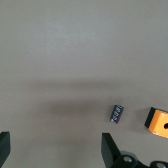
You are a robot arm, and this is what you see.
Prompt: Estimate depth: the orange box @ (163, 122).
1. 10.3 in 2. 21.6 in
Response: 2

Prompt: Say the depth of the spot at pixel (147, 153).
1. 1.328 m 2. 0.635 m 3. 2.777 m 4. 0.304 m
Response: 2

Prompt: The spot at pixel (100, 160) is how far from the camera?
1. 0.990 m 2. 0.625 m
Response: 2

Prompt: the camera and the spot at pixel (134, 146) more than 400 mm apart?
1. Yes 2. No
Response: 1

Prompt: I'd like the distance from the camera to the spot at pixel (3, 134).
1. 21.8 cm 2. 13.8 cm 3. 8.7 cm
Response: 2

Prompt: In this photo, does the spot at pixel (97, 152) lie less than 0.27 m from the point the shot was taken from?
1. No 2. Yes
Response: 1

